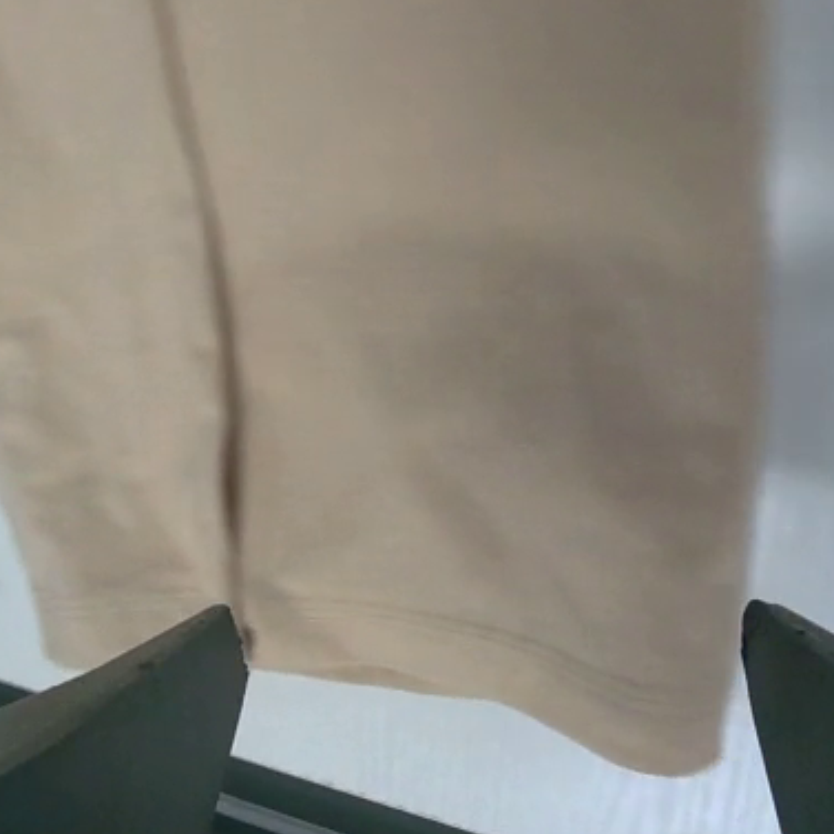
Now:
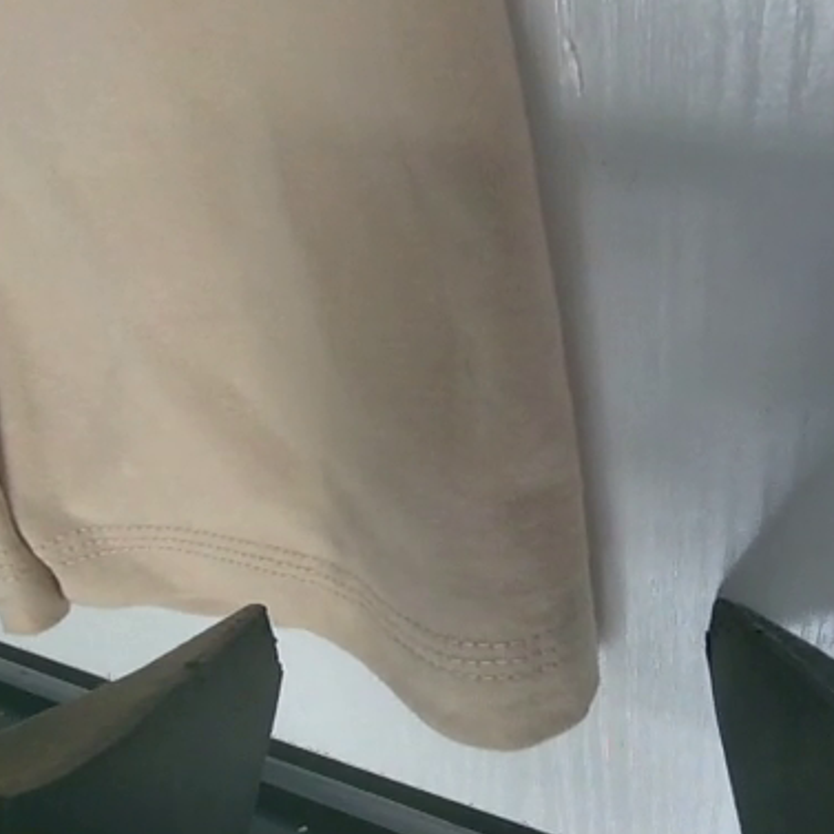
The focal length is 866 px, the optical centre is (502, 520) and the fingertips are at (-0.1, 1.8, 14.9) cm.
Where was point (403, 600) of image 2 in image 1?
[596, 664]
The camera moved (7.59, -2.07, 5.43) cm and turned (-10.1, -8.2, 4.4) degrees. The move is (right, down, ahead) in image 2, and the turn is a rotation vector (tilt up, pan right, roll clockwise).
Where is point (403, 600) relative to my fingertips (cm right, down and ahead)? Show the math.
Match in image 1: (596, 664)
Lens distortion: small
Corrected for the turn = (596, 664) rotated by (10.1, 8.2, -4.4) degrees = (728, 499)
Shift in x = 728 − 403 = 325 px
Pixels from centre = 728 − 502 = 226 px
Depth = (focal length × move right − pixels from centre × move ahead) ÷ shift = (866 × 7.59 − 226 × 5.43) ÷ 325 = (6572.94 − 1227.18) ÷ 325 = 5345.76 ÷ 325 = 16.4 cm
Right of the camera = (x − centre x) × depth ÷ focal length = (403 − 502) × 16.4 ÷ 866 = -1.9 cm
Down from the camera = (y − centre y) × depth ÷ focal length = (600 − 520) × 16.4 ÷ 866 = 1.5 cm
Offset = (right, down, depth) − fingertips = (-1.9, 1.5, 16.4) − (-0.1, 1.8, 14.9) = (-1.8, -0.3, 1.5) cm
If I closed now, would that point be between the fingertips? maybe
